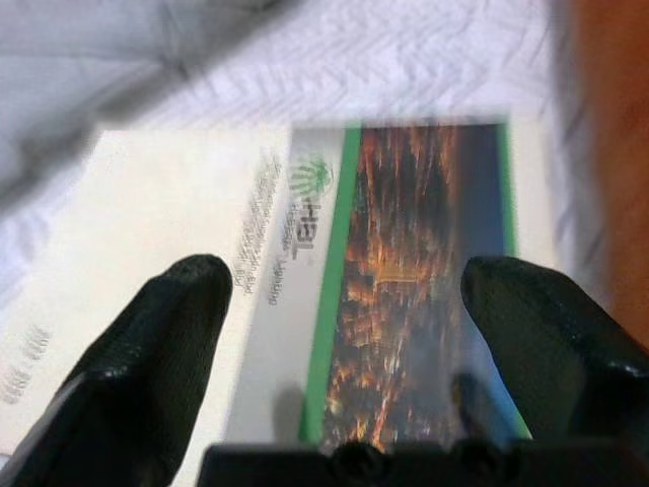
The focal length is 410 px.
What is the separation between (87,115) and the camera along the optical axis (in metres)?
0.27

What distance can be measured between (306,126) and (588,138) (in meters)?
0.14

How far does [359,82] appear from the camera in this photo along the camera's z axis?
25.0 centimetres

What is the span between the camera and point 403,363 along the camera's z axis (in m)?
0.16

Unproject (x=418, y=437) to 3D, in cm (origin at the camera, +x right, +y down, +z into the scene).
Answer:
(3.5, 7.3, 15.2)

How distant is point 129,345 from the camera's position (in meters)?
0.06

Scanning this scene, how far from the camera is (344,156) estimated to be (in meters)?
0.22

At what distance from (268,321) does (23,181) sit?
0.19m

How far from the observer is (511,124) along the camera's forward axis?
0.21m

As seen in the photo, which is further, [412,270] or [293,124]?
[293,124]

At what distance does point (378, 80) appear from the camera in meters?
0.25

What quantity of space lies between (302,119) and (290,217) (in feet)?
0.22

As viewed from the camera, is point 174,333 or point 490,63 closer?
point 174,333

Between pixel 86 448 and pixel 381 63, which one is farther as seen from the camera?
pixel 381 63

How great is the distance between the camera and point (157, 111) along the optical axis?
269 mm

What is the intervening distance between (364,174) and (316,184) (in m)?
0.03

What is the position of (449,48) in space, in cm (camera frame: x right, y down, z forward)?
(7.9, -12.0, 25.3)
